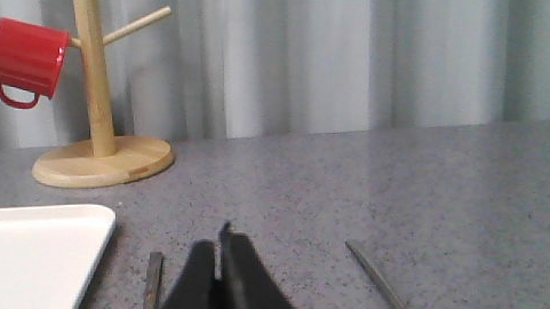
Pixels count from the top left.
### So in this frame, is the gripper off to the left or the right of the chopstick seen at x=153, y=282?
Right.

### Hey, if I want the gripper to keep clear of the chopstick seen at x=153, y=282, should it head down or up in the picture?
Up.

